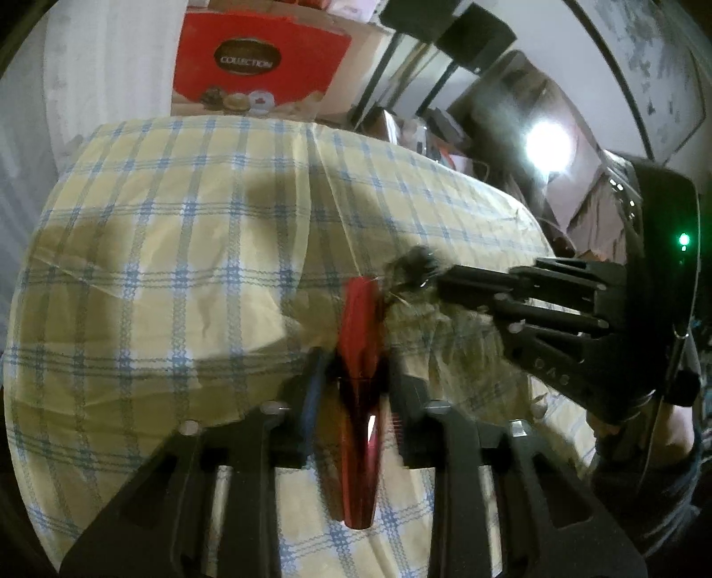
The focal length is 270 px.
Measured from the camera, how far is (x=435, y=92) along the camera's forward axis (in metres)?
0.72

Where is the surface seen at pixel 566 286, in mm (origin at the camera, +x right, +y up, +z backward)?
(132, 0, -133)

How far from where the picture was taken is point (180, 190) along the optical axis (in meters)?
0.14

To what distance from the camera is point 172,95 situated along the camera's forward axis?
1.053ft

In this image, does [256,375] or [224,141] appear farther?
[224,141]

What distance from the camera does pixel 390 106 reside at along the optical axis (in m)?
0.89

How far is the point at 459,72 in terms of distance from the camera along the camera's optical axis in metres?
0.74

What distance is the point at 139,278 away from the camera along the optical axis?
0.354 ft

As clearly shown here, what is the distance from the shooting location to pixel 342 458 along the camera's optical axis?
10.2cm

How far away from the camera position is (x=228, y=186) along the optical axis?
15.5 cm

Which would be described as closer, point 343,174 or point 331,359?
point 331,359

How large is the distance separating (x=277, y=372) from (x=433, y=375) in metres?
0.09

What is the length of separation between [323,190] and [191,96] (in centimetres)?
41.4

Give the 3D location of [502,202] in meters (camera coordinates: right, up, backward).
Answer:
(0.209, 0.118, -0.335)

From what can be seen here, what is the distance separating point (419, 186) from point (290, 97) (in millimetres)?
348

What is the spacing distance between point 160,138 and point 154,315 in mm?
144

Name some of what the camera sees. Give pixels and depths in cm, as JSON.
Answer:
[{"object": "red glossy case", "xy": [358, 400], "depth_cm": 10.6}, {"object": "checked table", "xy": [156, 222], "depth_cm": 12.4}]

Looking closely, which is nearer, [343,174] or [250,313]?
[250,313]
